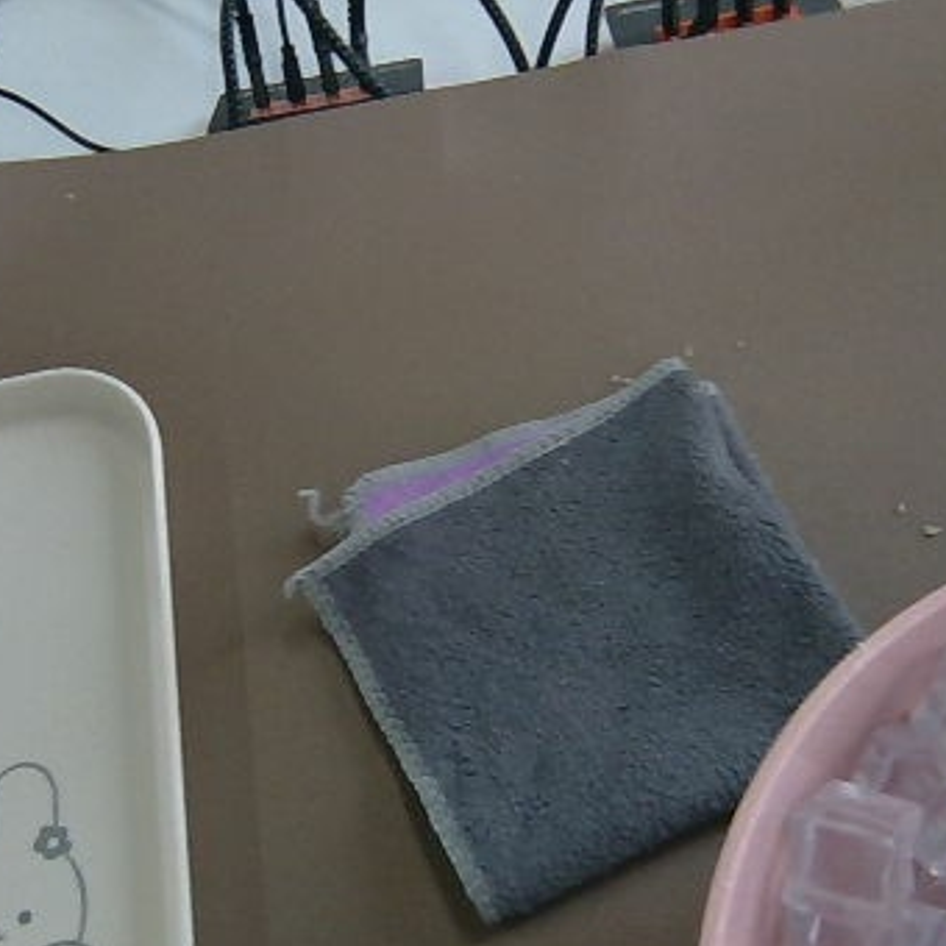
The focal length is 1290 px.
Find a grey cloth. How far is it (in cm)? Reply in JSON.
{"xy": [585, 624], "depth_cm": 35.1}
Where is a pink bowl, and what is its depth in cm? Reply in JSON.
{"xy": [877, 685], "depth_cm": 25.6}
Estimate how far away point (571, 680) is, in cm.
34.5
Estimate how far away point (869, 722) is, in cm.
26.2
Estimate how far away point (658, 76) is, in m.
0.432
